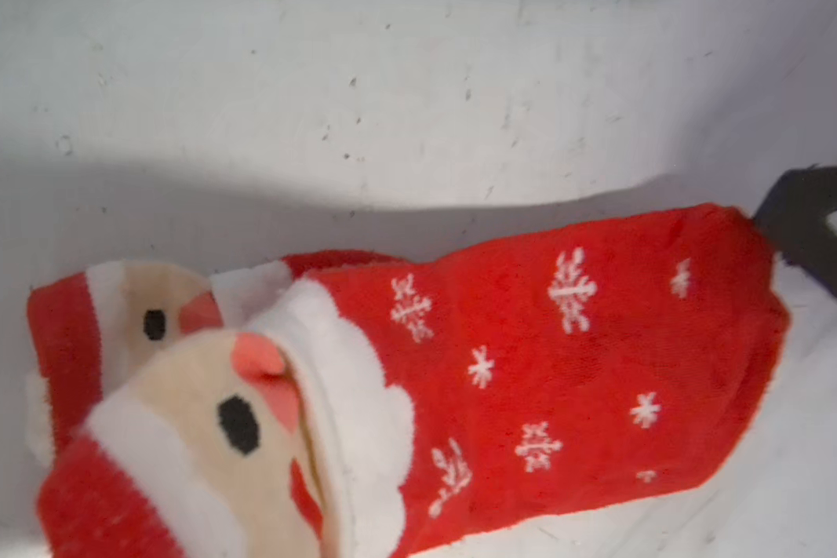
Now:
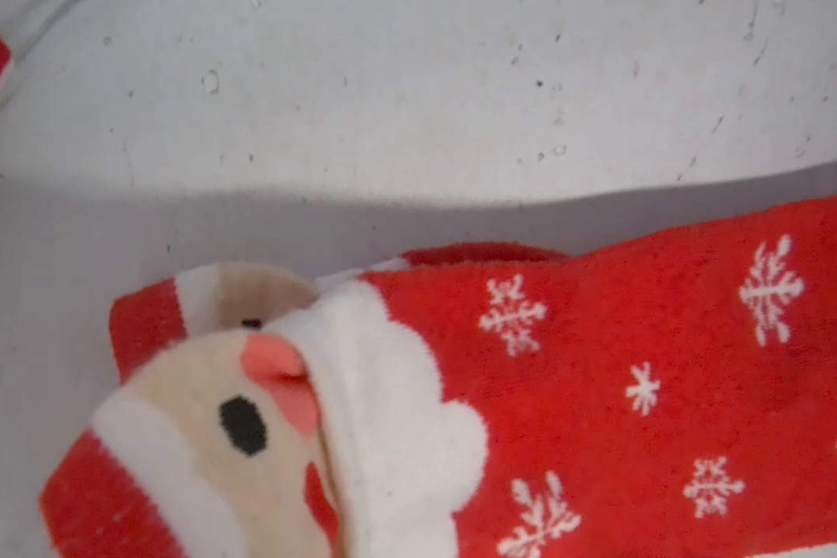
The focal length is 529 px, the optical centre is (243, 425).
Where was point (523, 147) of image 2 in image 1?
[338, 207]
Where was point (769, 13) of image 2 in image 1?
[520, 110]
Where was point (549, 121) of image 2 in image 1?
[357, 186]
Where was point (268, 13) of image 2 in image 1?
[114, 90]
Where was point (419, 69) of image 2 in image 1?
[247, 141]
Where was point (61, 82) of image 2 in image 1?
out of view
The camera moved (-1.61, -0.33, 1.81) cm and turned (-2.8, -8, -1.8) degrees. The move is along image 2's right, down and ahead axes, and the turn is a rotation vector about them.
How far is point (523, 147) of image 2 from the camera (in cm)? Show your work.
In image 1: (338, 207)
Lens distortion: small, but non-square pixels can throw off triangulation
Depth ≈ 12.2 cm
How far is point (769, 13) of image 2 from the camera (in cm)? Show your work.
In image 1: (520, 110)
Lens distortion: small, but non-square pixels can throw off triangulation
Depth ≈ 12.4 cm
